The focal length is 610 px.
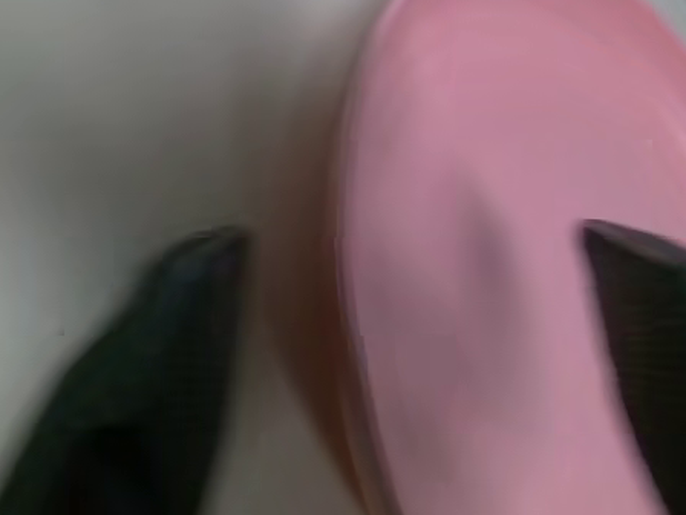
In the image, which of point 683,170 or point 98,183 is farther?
point 683,170

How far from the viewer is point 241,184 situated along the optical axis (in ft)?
0.376

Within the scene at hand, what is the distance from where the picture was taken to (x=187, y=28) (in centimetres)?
11.9

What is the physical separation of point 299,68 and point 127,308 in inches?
3.02

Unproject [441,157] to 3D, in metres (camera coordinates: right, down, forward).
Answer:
(0.022, -0.022, 0.133)

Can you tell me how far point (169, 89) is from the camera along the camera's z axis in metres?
0.113

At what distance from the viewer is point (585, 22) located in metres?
0.188

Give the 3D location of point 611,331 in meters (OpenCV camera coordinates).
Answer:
(0.040, 0.011, 0.090)

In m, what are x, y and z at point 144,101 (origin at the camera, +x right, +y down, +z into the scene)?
(-0.037, -0.029, 0.110)

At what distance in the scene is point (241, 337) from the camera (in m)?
0.097

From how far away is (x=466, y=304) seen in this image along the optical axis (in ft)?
0.392

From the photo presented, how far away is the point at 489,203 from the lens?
0.137m

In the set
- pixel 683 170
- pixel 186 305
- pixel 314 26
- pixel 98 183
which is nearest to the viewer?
pixel 186 305

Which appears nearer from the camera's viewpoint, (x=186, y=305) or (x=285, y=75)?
(x=186, y=305)

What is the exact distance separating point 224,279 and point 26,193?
0.037 metres

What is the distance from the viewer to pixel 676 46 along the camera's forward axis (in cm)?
20.4

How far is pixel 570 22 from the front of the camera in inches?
7.27

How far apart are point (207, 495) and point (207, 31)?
8.9 cm

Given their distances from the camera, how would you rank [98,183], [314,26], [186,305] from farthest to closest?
1. [314,26]
2. [98,183]
3. [186,305]

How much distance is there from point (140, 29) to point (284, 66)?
31 millimetres

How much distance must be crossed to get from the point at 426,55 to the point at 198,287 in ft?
0.297

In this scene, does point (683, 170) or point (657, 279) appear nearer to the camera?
point (657, 279)
